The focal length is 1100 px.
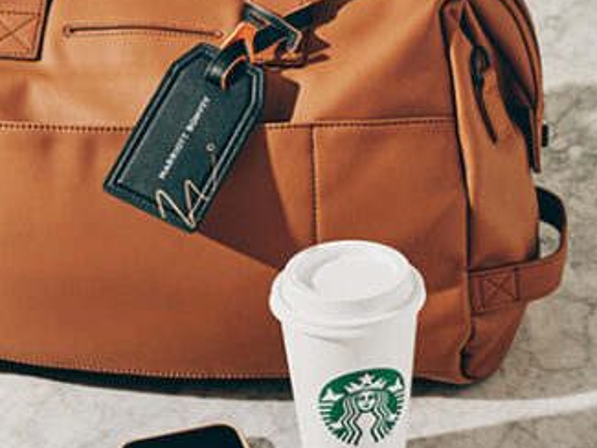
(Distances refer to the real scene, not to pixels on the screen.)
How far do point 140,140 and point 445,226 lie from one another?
0.27 meters

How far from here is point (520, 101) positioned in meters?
0.99

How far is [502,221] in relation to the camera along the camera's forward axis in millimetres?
950

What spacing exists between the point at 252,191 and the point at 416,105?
0.15m

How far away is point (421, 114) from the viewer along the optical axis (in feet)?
3.01

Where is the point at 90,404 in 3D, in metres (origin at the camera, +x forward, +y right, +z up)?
(1.00, -0.19, -0.17)

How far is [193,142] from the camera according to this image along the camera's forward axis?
89 cm

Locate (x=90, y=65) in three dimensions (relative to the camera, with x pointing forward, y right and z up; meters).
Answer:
(0.96, -0.18, 0.14)

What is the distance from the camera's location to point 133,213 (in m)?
0.93

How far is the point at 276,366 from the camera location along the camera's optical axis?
97 centimetres

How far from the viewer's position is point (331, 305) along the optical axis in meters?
0.78

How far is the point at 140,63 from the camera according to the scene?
949 mm

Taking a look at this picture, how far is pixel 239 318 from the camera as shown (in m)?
0.95

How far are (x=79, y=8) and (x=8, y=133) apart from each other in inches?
5.2

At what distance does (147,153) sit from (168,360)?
7.7 inches

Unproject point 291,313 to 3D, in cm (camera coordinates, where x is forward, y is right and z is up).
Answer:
(79, -1, -6)

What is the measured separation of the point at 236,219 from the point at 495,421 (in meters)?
0.29
